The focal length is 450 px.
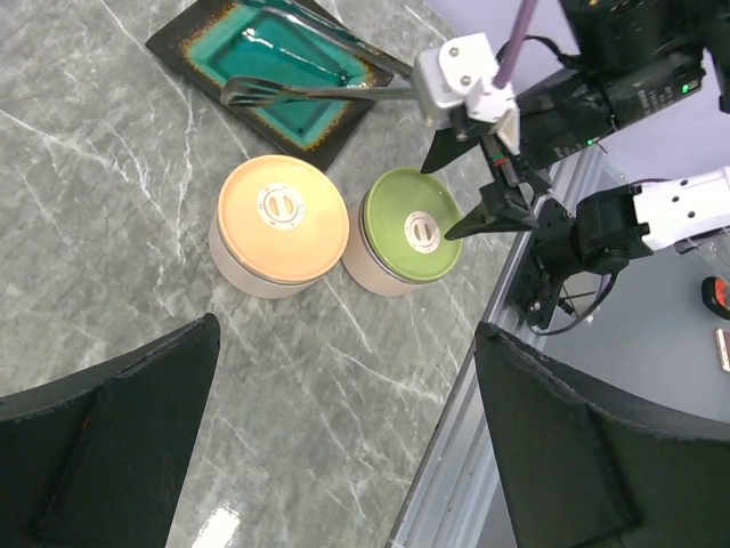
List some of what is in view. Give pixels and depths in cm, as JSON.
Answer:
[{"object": "orange tin", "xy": [283, 217], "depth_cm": 38.3}, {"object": "teal tray", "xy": [257, 51], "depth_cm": 48.9}]

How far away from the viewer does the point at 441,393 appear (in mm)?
486

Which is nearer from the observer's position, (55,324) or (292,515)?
(55,324)

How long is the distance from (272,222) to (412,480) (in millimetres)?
286

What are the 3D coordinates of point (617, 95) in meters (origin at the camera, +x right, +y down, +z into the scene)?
(0.158, -0.113, 0.275)

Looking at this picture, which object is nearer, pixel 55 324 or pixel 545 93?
pixel 545 93

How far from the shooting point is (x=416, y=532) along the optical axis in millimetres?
429

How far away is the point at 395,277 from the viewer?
0.43m

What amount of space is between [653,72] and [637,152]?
0.57m

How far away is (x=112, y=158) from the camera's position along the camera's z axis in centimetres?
39.8

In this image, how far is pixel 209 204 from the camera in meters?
0.43

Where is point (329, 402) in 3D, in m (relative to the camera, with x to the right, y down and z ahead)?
(-0.033, 0.120, 0.427)

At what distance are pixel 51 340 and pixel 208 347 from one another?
279mm

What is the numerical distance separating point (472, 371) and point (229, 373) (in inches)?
10.69

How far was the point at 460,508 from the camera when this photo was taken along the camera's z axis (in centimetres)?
45.6

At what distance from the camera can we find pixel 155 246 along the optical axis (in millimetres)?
395

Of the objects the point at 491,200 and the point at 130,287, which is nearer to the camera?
the point at 491,200

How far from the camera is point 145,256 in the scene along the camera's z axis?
1.274ft
